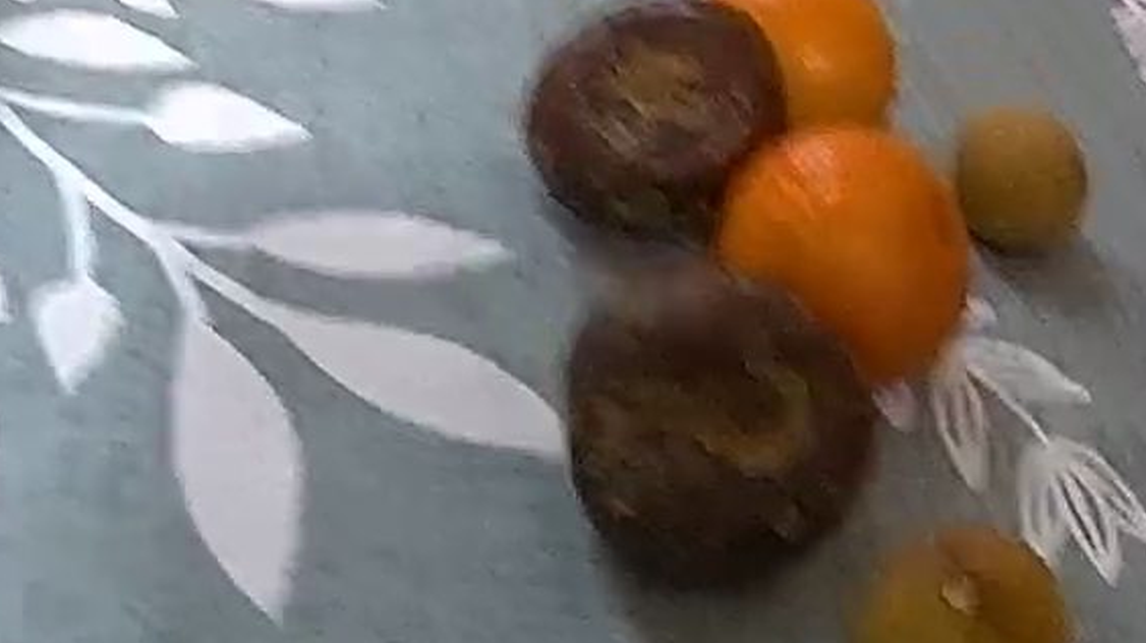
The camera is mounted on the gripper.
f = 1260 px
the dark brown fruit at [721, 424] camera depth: 0.15 m
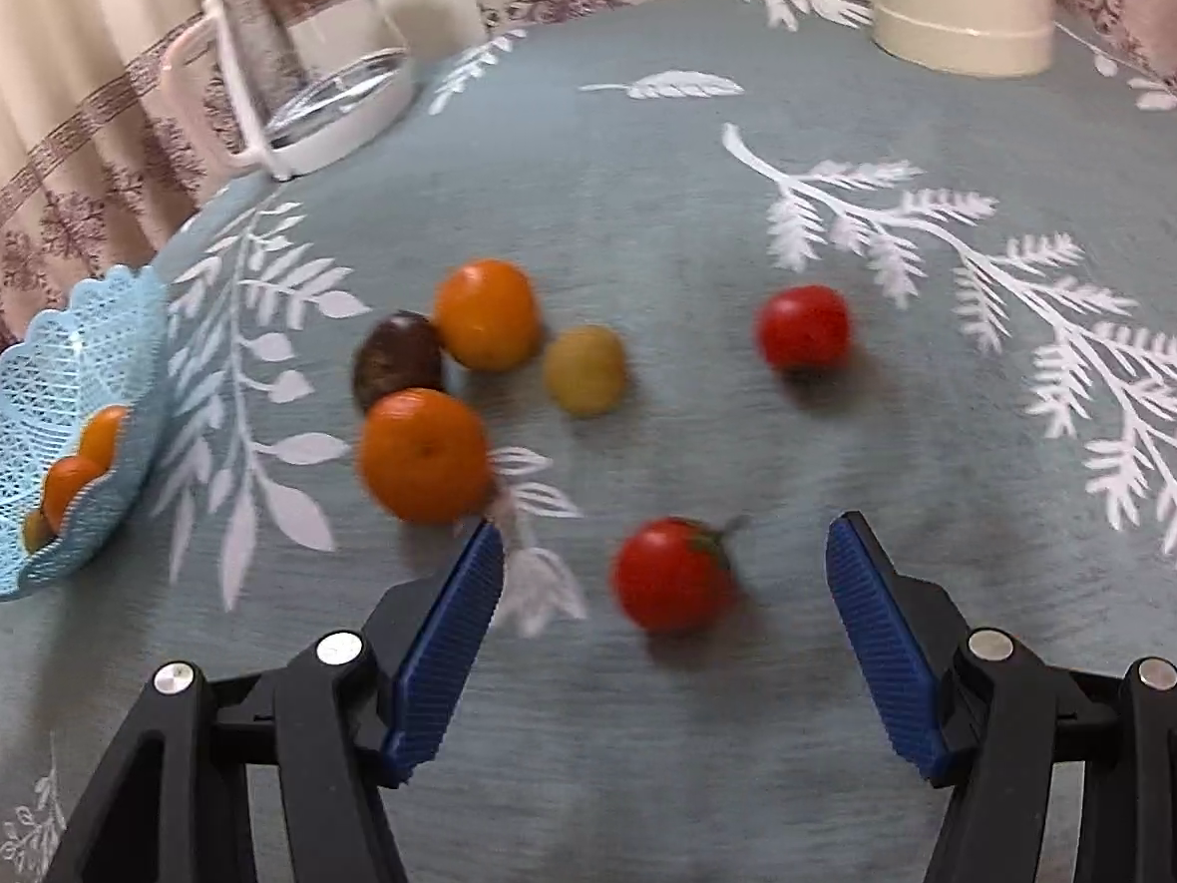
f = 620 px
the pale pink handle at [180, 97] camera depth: 0.51 m
